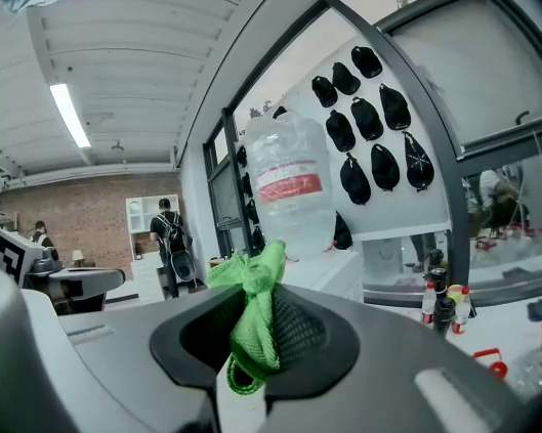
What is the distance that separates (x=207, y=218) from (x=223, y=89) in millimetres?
1888

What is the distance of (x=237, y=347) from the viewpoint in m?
0.083

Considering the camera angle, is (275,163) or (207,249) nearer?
(275,163)

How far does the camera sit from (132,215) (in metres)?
2.247

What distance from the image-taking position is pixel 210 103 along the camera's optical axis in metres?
1.633

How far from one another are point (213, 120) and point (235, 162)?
0.945m

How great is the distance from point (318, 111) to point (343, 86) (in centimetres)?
24.4

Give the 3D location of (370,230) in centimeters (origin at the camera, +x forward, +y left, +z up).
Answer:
(84.6, -59.1, -8.9)

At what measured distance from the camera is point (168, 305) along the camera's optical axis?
0.194 feet

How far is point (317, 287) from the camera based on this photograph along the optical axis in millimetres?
342

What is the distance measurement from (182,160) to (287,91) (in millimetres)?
2592

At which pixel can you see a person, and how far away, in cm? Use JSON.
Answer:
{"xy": [173, 242], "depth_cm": 211.0}

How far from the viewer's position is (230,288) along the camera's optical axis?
0.306ft

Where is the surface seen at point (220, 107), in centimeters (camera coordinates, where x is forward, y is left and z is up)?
(176.5, 66.6, 149.3)

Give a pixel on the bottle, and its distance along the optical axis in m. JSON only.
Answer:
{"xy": [289, 185], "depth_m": 0.436}

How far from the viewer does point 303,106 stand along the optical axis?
39.68 inches

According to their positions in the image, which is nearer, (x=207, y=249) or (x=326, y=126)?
(x=326, y=126)

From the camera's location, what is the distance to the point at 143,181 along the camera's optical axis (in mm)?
2636

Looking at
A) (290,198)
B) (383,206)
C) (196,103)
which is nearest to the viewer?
(290,198)
